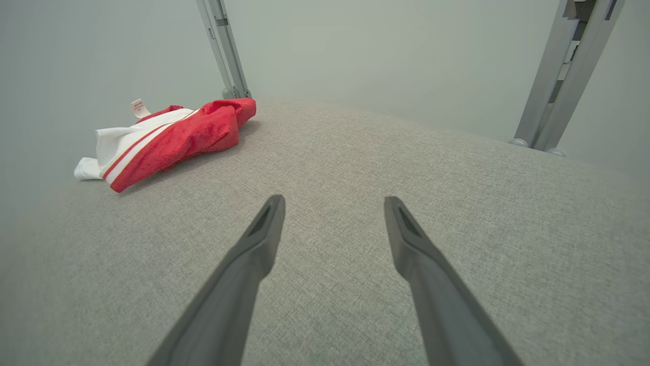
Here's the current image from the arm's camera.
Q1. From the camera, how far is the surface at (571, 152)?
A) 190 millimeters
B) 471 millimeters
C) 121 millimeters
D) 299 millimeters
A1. B

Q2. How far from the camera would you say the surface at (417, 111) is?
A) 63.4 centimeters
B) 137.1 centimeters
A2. A

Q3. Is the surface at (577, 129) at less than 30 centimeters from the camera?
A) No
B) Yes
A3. A

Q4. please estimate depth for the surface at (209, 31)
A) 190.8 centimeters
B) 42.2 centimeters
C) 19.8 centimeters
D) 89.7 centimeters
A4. D

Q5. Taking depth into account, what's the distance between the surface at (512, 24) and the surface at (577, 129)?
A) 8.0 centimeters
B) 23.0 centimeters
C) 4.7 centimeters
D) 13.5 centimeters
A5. B

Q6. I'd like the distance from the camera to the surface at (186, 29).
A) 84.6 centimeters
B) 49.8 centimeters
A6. A

